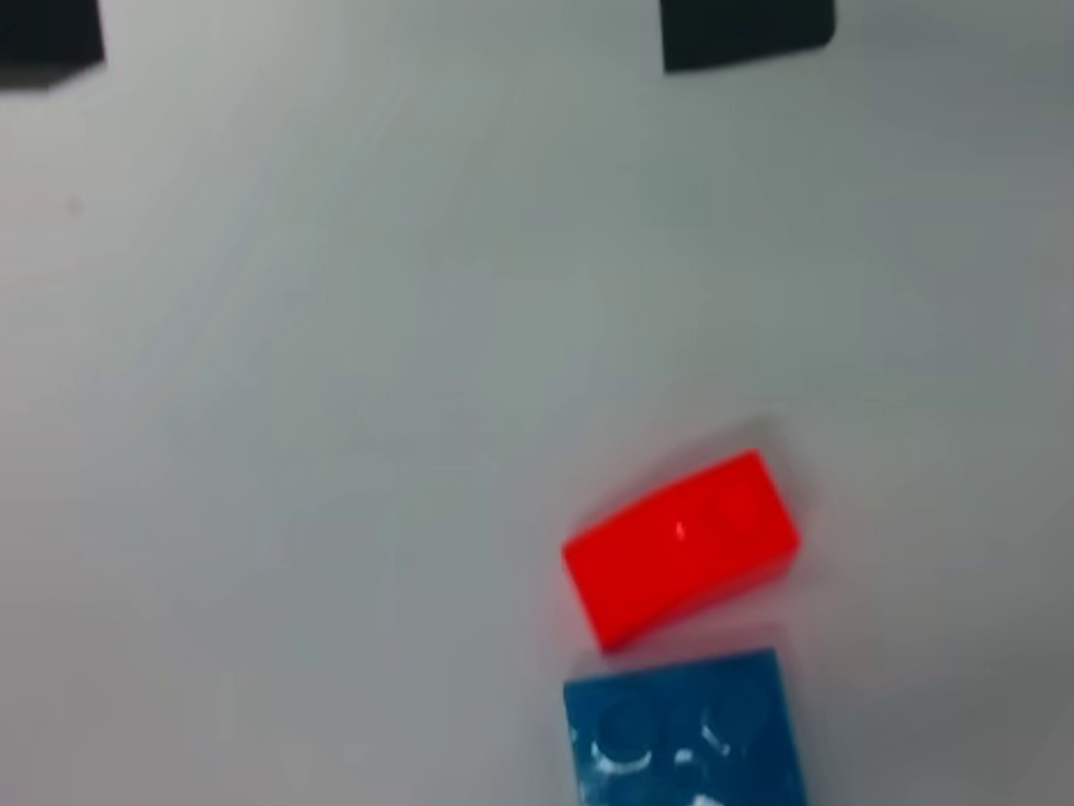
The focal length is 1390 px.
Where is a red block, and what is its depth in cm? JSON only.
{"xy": [717, 532], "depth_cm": 19.7}
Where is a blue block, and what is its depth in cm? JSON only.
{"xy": [691, 797], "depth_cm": 19.0}
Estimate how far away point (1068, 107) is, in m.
0.234
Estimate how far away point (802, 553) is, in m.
0.210
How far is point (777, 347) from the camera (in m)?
0.221
